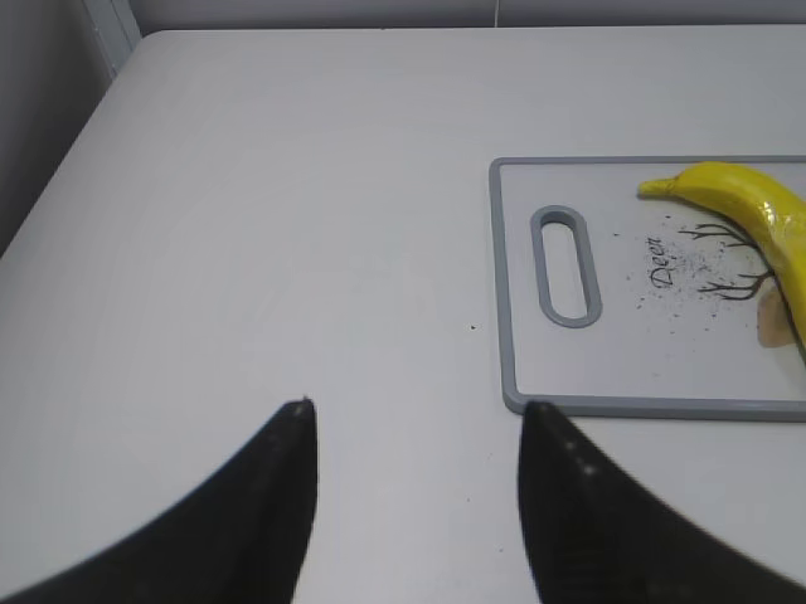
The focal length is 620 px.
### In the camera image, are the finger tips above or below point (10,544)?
Above

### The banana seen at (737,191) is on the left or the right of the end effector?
Right

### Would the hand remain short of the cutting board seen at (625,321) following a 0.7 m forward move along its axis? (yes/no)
No

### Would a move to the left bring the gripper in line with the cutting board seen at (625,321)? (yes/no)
No

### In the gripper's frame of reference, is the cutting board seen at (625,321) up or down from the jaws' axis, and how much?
0.090 m down

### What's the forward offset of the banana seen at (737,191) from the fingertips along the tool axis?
Roughly 0.327 m

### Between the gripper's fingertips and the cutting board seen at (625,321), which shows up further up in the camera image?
The cutting board seen at (625,321)

